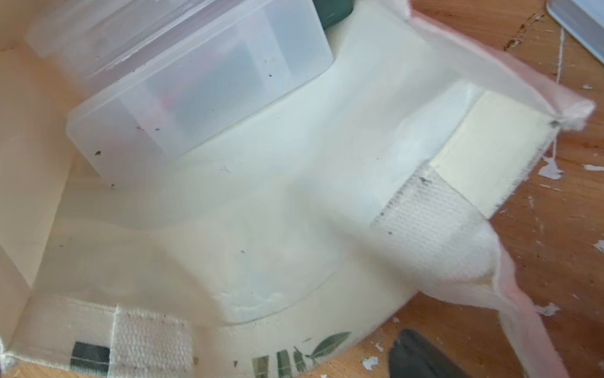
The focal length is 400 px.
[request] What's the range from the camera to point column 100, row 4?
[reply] 9.8in
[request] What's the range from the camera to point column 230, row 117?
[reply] 11.8in
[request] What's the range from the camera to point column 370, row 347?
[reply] 10.5in
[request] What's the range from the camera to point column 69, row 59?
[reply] 10.4in
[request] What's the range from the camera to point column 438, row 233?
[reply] 7.2in
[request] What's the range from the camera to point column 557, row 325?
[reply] 10.2in
